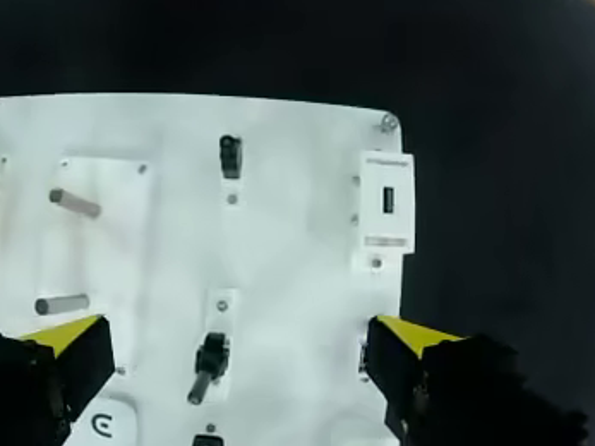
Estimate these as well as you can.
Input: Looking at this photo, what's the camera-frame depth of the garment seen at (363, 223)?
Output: Not visible
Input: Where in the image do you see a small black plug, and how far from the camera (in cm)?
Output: (208, 367), 14.3 centimeters
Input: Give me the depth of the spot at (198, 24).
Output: Around 20.6 centimeters
